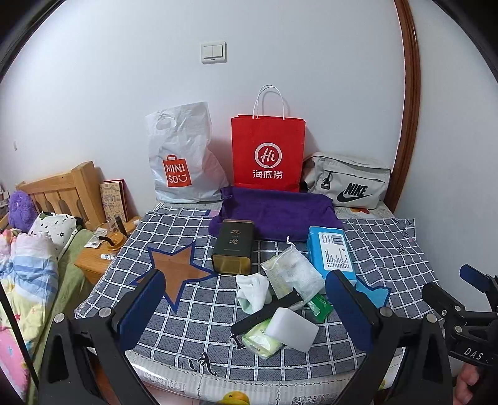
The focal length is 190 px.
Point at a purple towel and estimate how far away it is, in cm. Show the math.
Location: (275, 213)
Opposite edges: (219, 211), (338, 219)
Size in the image = sqrt((338 - 219)^2 + (219 - 211)^2) = 119 px
True size ≈ 34.5 cm
Distance from the camera = focal length * true size / size in the image = 190 * 34.5 / 119 = 55.1 cm
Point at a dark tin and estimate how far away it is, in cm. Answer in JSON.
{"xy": [233, 248], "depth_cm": 37.9}
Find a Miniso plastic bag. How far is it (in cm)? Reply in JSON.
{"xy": [181, 162], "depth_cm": 51.4}
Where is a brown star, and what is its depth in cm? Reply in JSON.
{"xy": [177, 269], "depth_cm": 40.1}
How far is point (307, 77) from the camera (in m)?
0.52
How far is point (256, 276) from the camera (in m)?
0.33
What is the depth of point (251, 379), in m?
0.21
